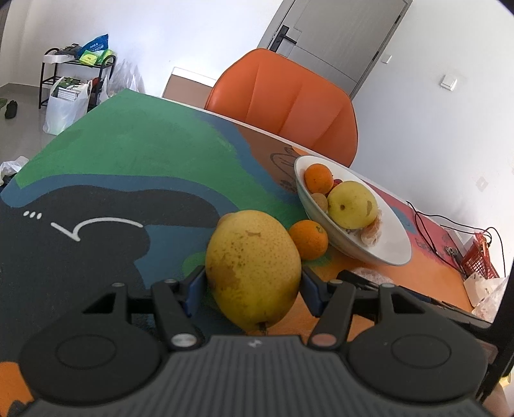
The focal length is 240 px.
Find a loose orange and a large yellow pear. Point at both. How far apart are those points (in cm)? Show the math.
Loose orange: pixel (308, 239), depth ≈ 20.8 cm
Large yellow pear: pixel (252, 265), depth ≈ 11.7 cm
Gap in the image plane ≈ 4.9 cm
Depth gap = 20.8 − 11.7 = 9.1 cm
Distance = √(gap in the image plane² + depth gap²) = √(4.9² + 9.1²) = 10.3 cm
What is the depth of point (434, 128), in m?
0.93
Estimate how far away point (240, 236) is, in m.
0.13
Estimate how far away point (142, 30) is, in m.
1.20
